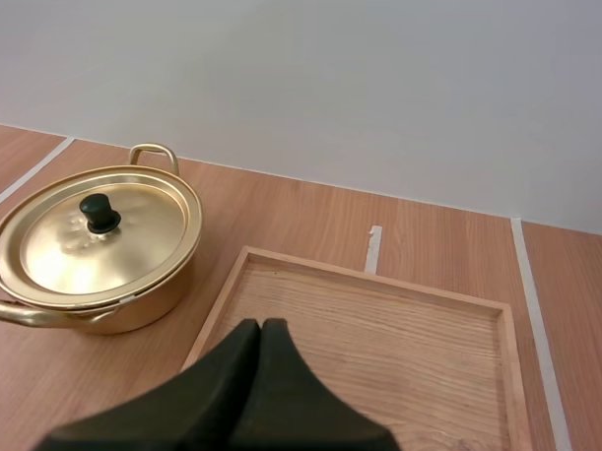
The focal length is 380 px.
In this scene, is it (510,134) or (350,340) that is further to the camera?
(510,134)

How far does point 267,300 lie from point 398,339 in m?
0.125

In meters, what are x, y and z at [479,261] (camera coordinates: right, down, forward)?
(0.195, 0.039, 0.412)

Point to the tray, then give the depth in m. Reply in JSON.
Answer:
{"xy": [402, 337], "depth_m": 0.337}

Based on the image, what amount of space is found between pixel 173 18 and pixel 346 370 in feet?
1.256

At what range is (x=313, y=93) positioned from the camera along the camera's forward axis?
0.416m

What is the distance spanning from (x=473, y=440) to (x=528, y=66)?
0.323 metres

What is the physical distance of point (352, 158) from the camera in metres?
0.463

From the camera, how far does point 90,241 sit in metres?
0.317

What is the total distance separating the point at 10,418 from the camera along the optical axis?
11.38 inches

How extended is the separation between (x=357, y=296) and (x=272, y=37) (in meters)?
0.270

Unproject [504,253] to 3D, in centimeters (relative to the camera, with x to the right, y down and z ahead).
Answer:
(22.8, 3.2, 42.2)

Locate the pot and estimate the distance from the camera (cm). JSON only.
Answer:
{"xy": [92, 243], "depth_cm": 31.7}

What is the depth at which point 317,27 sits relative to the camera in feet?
1.203

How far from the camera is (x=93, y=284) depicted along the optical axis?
11.59 inches

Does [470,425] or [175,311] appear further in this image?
[175,311]

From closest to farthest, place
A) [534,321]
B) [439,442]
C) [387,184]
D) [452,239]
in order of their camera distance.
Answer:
[439,442]
[534,321]
[452,239]
[387,184]

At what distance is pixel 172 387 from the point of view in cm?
7.1

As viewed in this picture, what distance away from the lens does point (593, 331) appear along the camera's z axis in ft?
1.161
